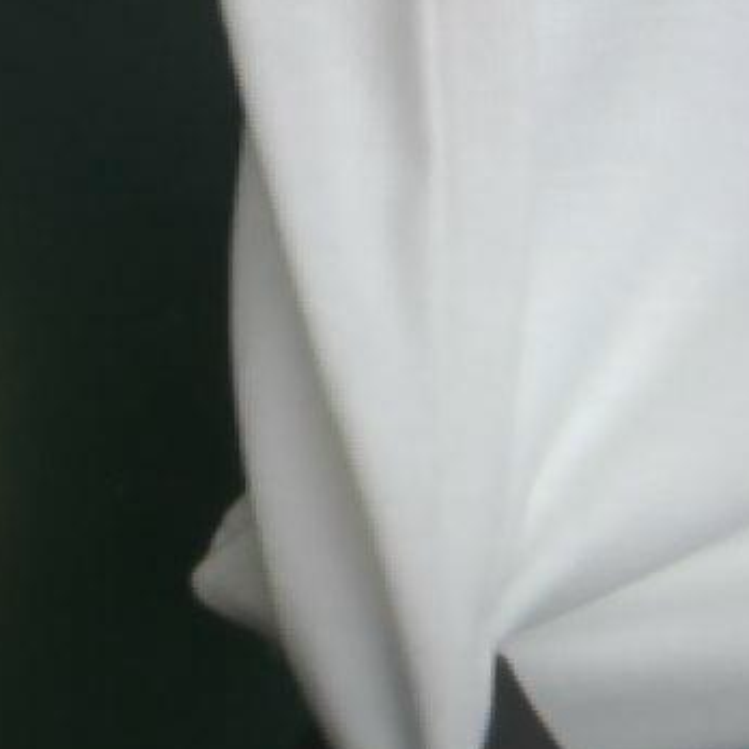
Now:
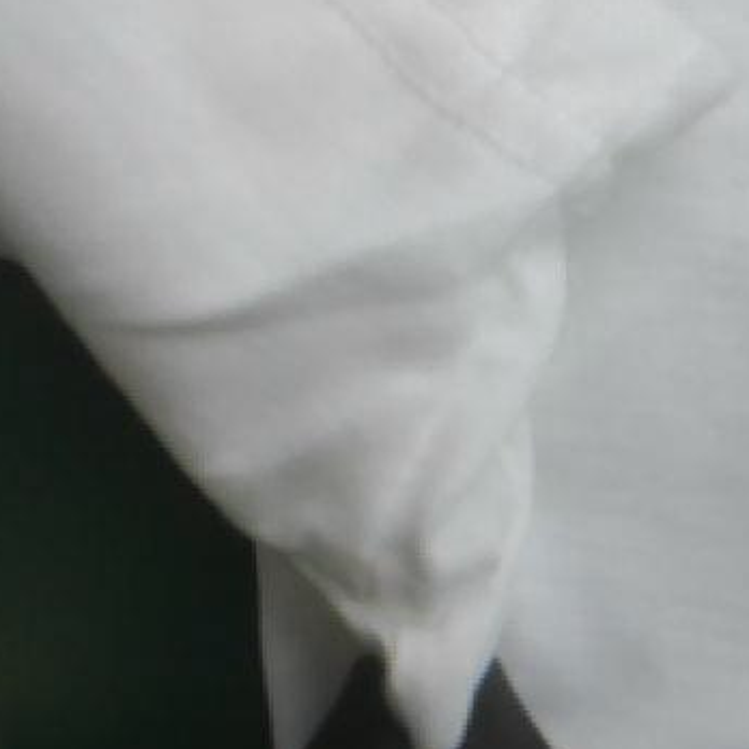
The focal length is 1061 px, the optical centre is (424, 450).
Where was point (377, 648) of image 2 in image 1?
moved
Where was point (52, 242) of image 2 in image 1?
out of view
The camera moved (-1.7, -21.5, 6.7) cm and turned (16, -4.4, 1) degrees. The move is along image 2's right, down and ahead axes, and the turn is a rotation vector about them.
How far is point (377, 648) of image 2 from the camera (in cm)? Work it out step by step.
In image 1: it moved, so can't triangulate
Depth ≈ 11.2 cm
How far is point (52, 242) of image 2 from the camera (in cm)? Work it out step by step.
In image 1: out of view, so can't triangulate
Depth ≈ 11.8 cm
